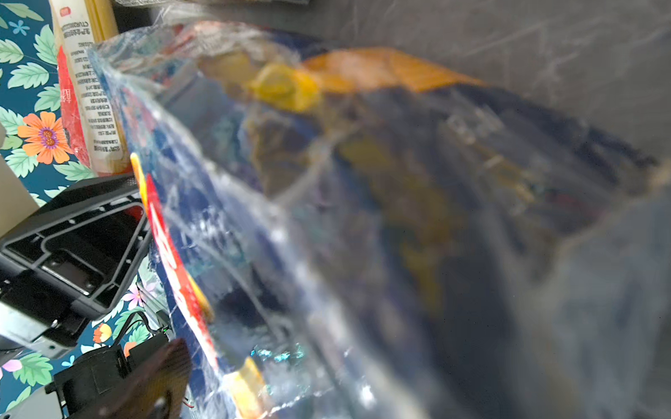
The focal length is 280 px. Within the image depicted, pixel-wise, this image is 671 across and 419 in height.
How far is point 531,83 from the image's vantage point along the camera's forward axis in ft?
0.231

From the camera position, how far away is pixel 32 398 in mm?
342

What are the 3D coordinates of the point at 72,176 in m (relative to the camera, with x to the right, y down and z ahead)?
(-0.592, -0.071, 0.613)

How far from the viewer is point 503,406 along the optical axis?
44 millimetres

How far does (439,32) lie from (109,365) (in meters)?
0.542

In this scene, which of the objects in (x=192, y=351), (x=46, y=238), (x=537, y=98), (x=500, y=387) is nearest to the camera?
(x=500, y=387)

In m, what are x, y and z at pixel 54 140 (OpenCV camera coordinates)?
(-0.615, -0.143, 0.591)

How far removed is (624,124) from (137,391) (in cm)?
12.9

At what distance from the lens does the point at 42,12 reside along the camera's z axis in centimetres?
56.9

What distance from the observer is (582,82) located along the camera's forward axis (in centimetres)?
6.4

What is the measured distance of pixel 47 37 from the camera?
0.575 m

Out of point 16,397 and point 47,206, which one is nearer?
point 47,206

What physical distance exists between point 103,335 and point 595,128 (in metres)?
0.873

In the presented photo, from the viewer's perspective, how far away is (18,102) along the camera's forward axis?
55.1 cm

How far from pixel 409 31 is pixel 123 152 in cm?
22.3

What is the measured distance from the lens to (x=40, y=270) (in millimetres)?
147

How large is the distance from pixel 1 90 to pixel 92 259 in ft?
2.279

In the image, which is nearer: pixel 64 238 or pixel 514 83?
pixel 514 83

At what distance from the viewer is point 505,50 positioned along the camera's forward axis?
2.81 inches

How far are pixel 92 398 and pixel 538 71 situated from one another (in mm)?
528

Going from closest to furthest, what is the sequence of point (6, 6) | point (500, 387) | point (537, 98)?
point (500, 387) < point (537, 98) < point (6, 6)

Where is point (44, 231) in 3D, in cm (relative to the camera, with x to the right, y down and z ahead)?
(-15.5, 1.1, 14.7)

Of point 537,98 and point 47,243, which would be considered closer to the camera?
point 537,98
